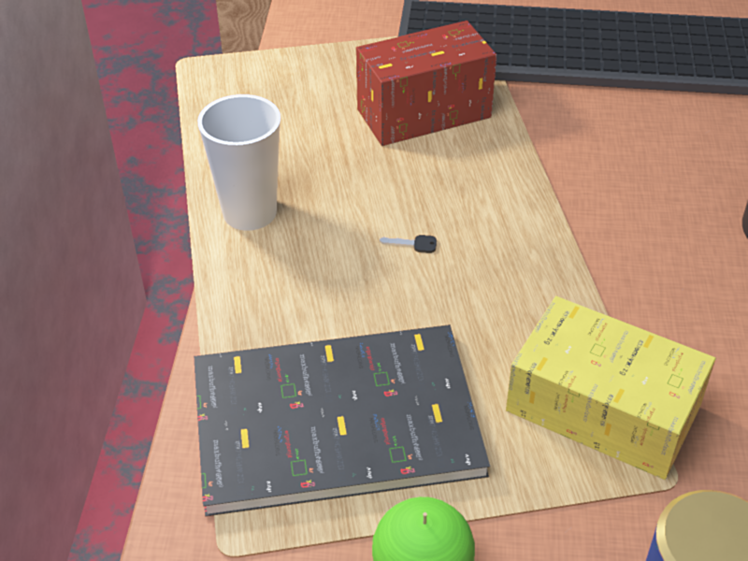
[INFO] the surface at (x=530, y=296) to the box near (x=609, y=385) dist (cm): 15.9
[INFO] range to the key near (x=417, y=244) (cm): 99.3
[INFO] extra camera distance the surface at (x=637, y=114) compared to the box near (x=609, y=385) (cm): 32.5
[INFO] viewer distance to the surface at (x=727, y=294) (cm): 95.6
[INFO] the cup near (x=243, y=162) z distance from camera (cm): 94.5
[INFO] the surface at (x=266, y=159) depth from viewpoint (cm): 95.6
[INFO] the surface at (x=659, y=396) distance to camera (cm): 80.2
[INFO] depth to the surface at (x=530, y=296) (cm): 95.1
